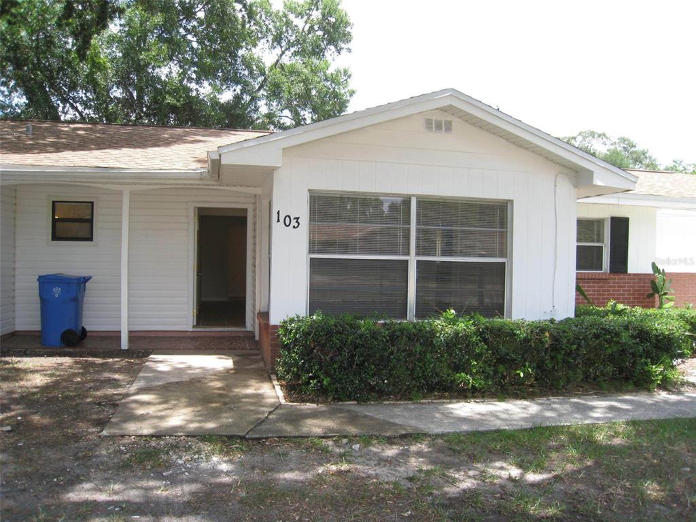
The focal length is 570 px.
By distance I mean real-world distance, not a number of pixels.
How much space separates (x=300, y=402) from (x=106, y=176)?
4296mm

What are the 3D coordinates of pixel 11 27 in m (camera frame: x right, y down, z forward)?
(-5.94, -4.13, 10.00)

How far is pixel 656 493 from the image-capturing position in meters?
4.04

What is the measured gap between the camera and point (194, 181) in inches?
318

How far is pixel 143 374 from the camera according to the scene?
693cm

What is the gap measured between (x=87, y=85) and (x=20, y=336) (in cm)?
1416

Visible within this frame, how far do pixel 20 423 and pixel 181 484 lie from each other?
207cm

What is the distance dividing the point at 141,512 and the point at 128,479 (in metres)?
0.51

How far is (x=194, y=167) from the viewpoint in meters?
8.16

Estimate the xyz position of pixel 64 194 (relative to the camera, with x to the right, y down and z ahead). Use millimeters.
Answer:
(-4725, -1115, 9414)

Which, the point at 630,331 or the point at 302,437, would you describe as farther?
the point at 630,331

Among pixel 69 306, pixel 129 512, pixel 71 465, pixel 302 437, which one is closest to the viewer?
pixel 129 512

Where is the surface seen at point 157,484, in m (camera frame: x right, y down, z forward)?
(-1.32, 1.55, 3.92)

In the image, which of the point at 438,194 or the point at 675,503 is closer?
the point at 675,503

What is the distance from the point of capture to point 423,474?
424 centimetres

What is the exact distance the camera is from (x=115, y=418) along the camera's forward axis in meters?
5.20

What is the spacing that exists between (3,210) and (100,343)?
2.63 meters

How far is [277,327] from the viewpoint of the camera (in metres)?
6.77

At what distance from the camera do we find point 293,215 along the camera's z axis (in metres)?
6.78

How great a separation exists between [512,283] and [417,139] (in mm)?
2262

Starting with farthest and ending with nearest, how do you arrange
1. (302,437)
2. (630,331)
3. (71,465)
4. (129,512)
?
1. (630,331)
2. (302,437)
3. (71,465)
4. (129,512)

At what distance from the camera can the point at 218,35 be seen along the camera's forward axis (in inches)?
874
